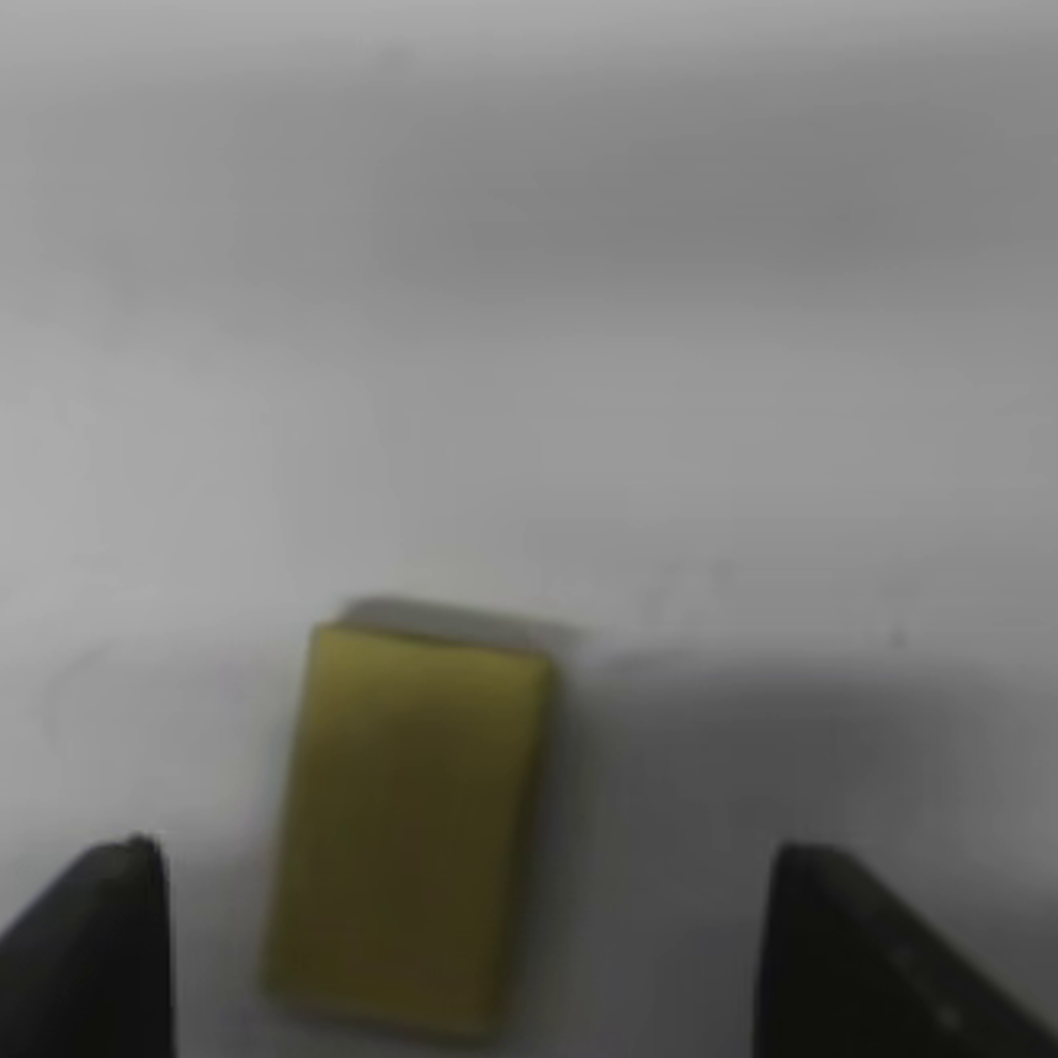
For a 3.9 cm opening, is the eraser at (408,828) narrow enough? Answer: Yep.
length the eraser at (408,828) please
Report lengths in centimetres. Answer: close to 3.7 cm
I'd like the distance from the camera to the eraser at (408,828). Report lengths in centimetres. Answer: I'd estimate 13.4 cm.
